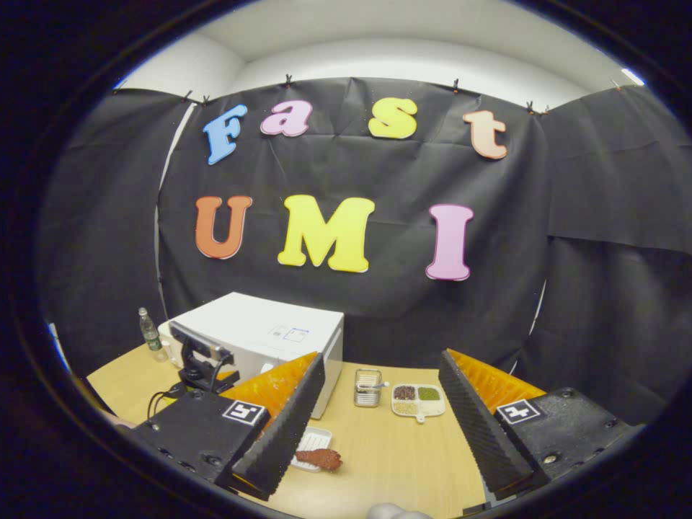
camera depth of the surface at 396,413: 48.3cm
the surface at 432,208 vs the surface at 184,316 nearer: the surface at 184,316
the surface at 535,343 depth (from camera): 64.1cm
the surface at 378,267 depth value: 84.0cm
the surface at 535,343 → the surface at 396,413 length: 66.3cm
